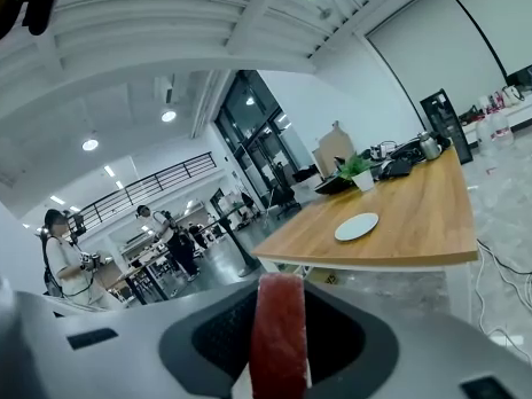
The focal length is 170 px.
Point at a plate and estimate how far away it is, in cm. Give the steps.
Location: (356, 227)
Endpoints: (335, 237), (379, 217)
Size in the image = √((379 − 335)² + (237 − 217)²) = 48 px
Real size ≈ 15.5 cm
Depth = focal length × real size ÷ size in the image = 170 × 15.5 ÷ 48 = 54.9 cm
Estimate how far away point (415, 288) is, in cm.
88.7
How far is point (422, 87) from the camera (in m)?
2.025
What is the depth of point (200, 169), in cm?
623.9
